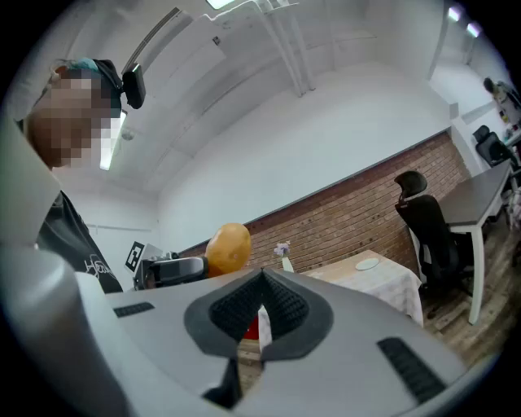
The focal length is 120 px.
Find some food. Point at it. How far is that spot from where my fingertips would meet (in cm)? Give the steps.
Where the fingertips would meet: pixel (254, 265), depth ~ 10.7 cm
Food: pixel (229, 249), depth ~ 16.9 cm
Ahead = object depth - fingertip depth = 16.9 - 10.7 = 6.2 cm
Right of the fingertips ~ -4.1 cm
Down from the fingertips ~ 0.7 cm
Total distance = sqrt(ahead**2 + right**2 + down**2) = sqrt(6.2**2 + (-4.1)**2 + 0.7**2) = 7.5 cm
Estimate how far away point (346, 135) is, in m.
1.06
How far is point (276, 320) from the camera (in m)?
0.08
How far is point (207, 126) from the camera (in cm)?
181.0
